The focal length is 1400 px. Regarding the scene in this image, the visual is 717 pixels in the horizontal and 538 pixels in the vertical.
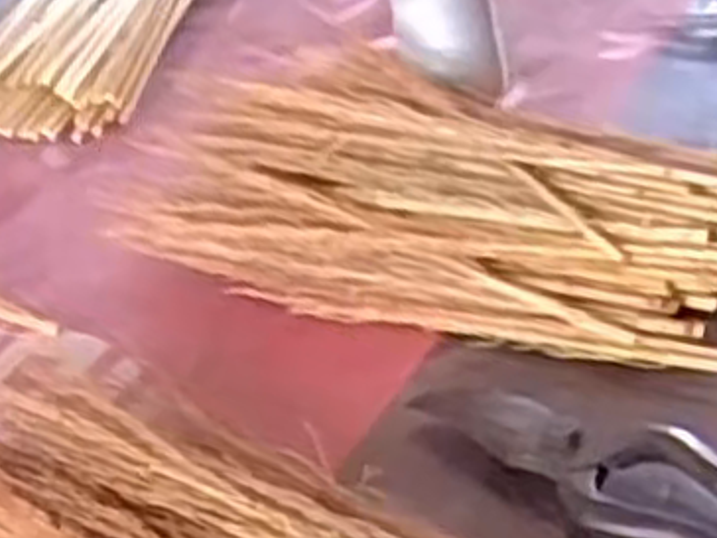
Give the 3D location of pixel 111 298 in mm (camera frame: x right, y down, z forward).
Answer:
(-108, 13, 640)

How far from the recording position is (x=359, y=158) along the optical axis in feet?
1.892

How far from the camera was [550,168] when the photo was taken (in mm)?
542

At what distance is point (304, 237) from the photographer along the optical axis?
0.549 meters

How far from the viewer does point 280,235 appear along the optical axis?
55.5 centimetres

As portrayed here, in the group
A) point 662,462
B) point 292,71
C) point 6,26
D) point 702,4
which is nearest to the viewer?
point 662,462

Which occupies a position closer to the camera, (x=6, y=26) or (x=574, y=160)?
(x=574, y=160)

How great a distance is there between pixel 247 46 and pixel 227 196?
22.9 cm

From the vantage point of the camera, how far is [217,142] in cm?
60.3

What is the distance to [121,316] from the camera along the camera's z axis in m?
0.635

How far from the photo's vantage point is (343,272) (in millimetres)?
550

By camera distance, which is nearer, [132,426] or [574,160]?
[132,426]

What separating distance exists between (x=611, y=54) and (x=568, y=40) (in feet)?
0.109

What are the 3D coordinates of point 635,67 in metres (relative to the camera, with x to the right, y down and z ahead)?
(0.141, -0.103, 0.706)

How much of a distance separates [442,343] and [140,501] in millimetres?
143

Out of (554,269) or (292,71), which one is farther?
(292,71)

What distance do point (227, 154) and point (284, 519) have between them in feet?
0.721

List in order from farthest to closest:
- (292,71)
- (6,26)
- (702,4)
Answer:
(6,26)
(702,4)
(292,71)

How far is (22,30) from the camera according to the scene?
0.868 meters

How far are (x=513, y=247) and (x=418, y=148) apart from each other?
6.5cm

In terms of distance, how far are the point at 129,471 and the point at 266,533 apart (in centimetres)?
5.6

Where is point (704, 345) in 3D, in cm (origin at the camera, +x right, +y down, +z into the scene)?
(12.1, 2.7, 48.1)

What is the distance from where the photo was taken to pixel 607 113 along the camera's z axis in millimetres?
692
